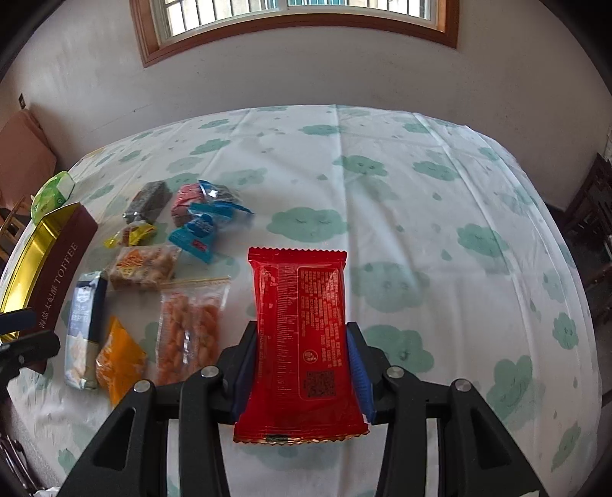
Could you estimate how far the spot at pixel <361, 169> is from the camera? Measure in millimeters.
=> about 259 mm
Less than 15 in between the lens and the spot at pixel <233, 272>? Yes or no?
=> yes
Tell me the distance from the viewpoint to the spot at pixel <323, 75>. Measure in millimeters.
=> about 794 mm
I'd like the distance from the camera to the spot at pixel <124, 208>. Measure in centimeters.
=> about 25.9 cm
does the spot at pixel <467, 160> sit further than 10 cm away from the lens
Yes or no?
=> yes
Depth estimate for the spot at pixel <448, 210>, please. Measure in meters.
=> about 0.217 m
